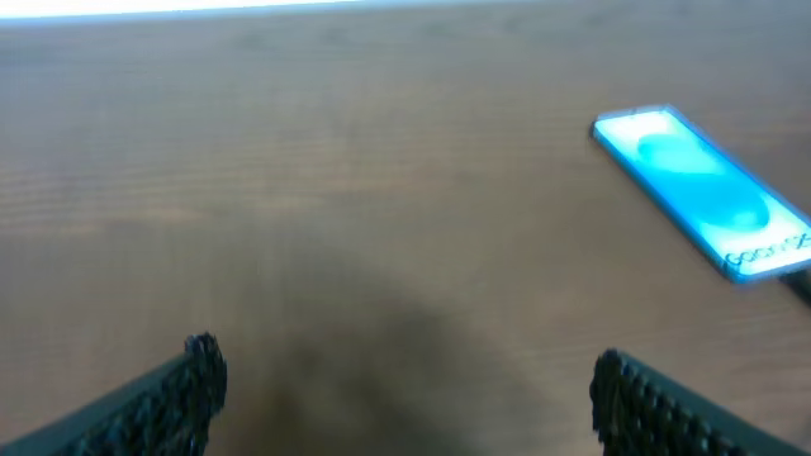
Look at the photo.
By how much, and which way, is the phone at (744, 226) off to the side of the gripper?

0.208 m right

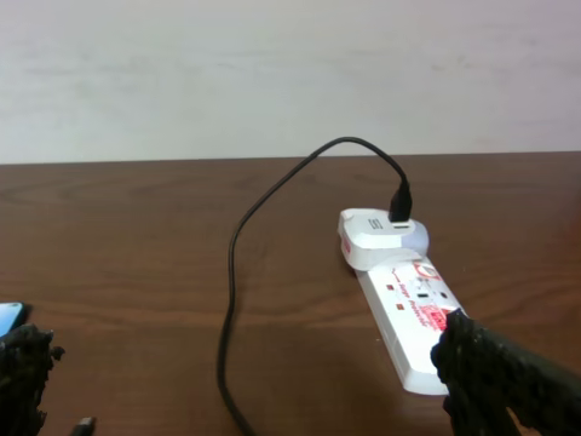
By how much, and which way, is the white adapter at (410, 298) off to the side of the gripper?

0.135 m right

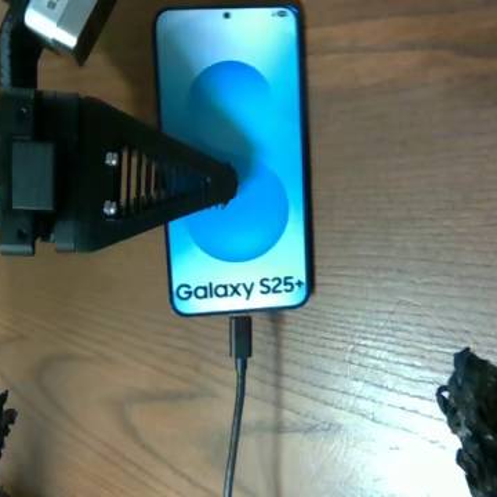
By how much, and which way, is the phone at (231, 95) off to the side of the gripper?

0.011 m right

